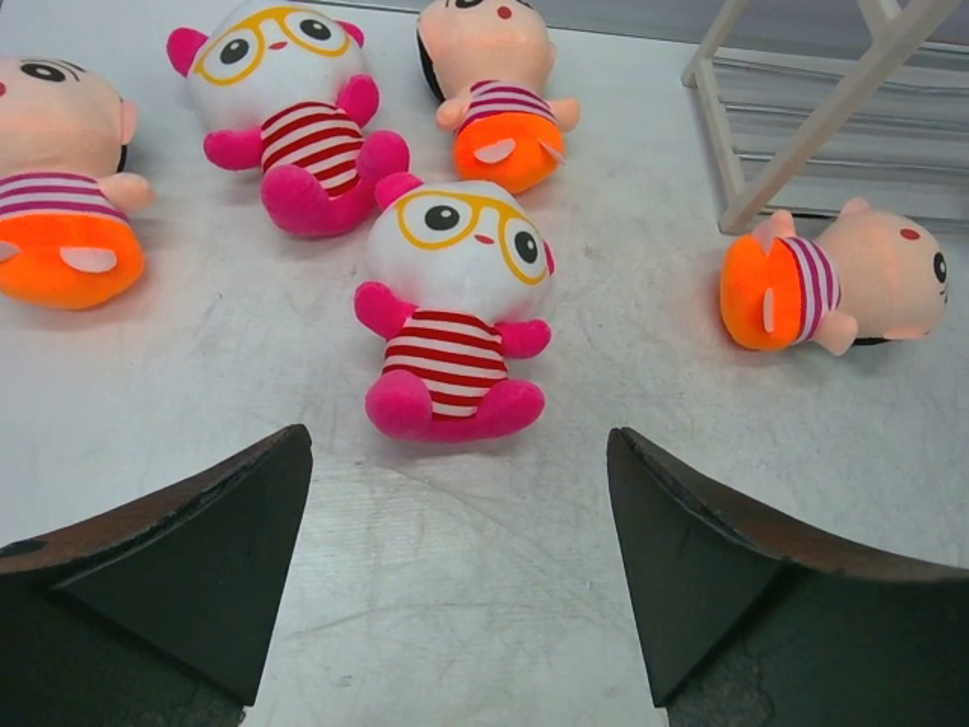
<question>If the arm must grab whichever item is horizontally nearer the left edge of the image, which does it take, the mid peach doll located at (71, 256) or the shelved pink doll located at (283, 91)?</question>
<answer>The mid peach doll</answer>
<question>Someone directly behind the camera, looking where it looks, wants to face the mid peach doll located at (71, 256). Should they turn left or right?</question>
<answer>Left</answer>
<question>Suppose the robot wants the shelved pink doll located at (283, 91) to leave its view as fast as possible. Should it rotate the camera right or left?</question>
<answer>Right</answer>
